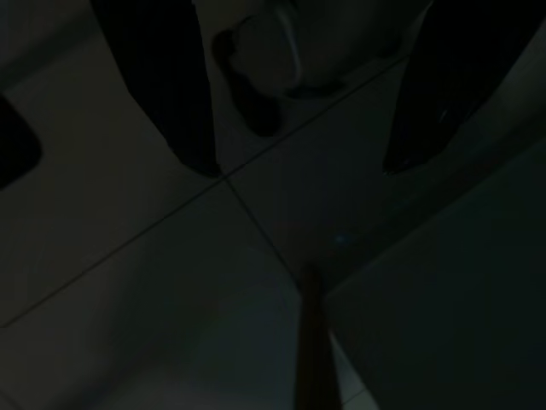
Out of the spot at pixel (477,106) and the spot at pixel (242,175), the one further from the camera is the spot at pixel (242,175).
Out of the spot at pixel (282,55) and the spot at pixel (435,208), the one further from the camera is the spot at pixel (435,208).
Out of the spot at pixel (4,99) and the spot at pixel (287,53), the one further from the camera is the spot at pixel (4,99).
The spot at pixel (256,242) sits 67.2 cm from the camera.
